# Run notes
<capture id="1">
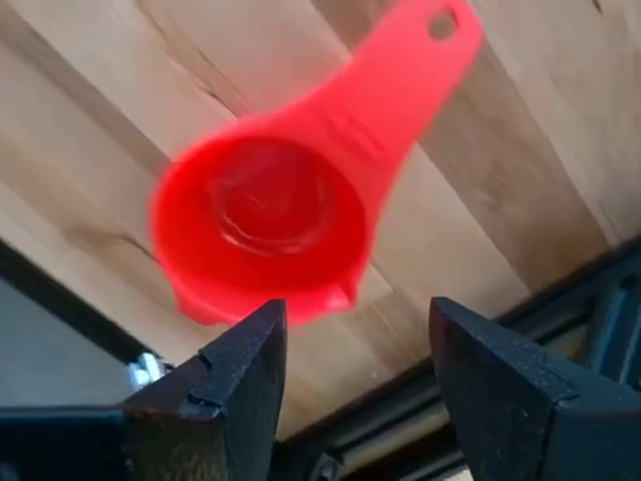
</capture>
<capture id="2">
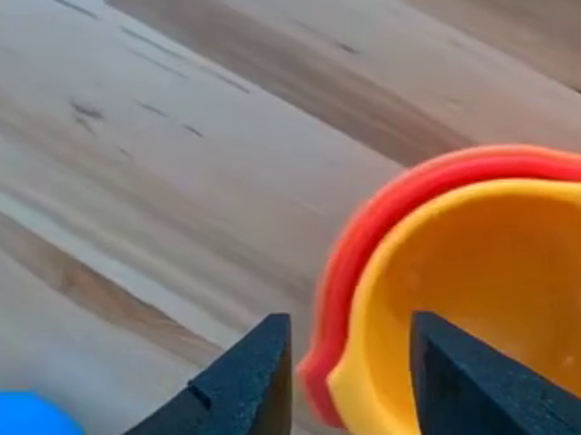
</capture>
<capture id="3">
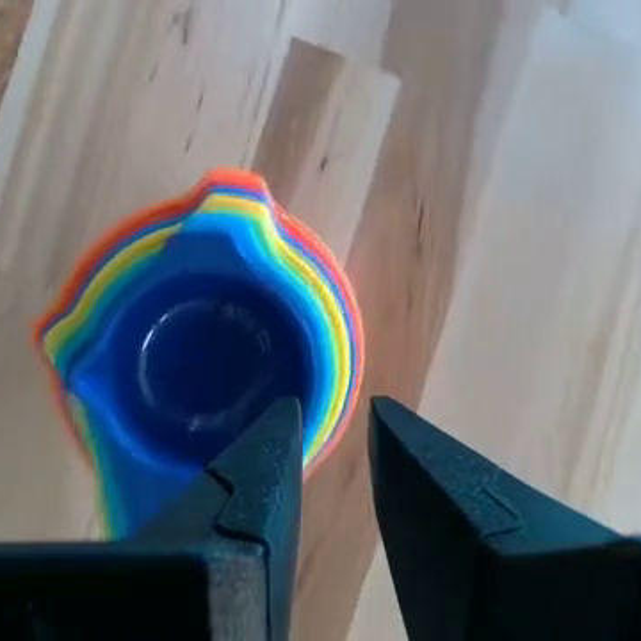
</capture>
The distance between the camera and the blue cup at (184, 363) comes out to 14.9 cm.
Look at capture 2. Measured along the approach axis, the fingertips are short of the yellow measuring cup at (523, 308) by 3.9 cm.
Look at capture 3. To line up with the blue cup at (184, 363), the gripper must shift left.
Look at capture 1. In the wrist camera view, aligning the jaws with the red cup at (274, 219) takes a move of 3.0 cm left and 0.2 cm up.
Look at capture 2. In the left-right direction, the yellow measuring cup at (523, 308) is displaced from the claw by 4.7 cm right.
